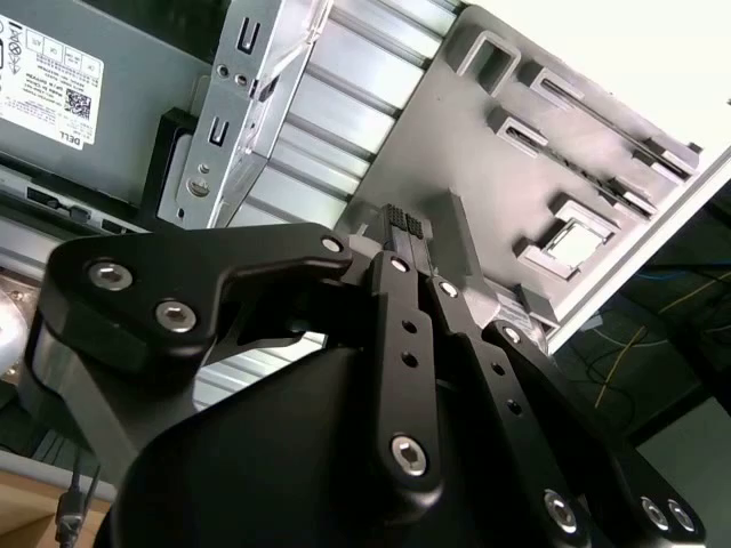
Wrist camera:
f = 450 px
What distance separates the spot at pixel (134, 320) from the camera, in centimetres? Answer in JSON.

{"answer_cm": 6.7}

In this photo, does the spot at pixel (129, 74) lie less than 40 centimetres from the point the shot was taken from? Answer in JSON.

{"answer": true}

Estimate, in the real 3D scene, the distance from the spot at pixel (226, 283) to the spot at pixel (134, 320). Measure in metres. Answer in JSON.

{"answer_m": 0.021}

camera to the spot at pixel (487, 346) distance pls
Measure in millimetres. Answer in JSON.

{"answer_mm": 103}

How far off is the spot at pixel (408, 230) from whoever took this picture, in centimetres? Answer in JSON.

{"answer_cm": 15.4}

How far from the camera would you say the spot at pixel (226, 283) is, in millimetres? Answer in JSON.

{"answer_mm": 86}

